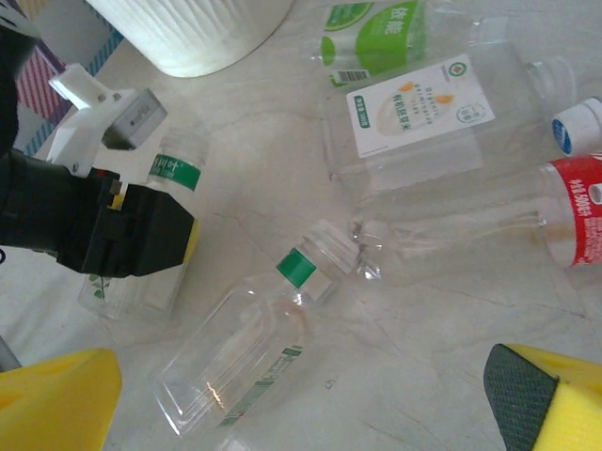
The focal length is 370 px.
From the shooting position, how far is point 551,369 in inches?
2.93

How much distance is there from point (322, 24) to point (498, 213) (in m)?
0.216

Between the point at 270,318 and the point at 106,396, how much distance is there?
157 millimetres

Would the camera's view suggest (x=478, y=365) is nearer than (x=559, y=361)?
No

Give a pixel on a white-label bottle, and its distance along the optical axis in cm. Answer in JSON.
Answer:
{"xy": [423, 117], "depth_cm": 24.7}

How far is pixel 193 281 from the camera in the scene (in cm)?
32.8

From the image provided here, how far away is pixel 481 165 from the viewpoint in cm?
25.2

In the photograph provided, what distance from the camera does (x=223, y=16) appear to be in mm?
373

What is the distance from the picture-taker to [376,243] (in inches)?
9.14

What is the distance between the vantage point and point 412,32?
27.5 cm

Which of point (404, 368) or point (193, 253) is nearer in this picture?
point (404, 368)

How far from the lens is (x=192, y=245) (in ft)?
0.919

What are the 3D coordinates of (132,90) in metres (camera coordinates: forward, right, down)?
(0.250, -0.112, -0.093)

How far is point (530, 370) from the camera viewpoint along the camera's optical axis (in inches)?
3.01

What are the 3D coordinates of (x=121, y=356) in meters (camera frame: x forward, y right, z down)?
(0.326, -0.155, 0.116)

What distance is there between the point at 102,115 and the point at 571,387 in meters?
0.270

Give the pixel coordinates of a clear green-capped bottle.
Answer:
(249, 352)

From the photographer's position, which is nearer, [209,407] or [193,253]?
[209,407]

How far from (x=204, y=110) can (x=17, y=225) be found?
25.0 centimetres
